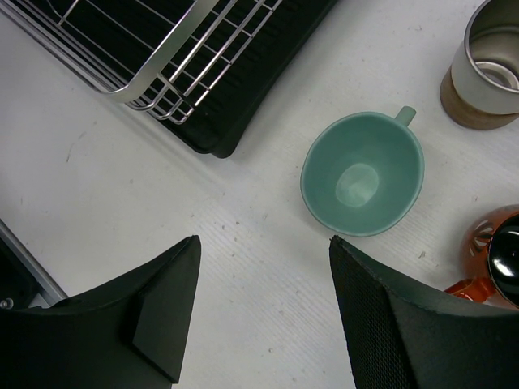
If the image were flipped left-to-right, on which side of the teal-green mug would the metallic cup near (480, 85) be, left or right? Left
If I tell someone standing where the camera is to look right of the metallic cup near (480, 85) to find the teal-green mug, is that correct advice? No
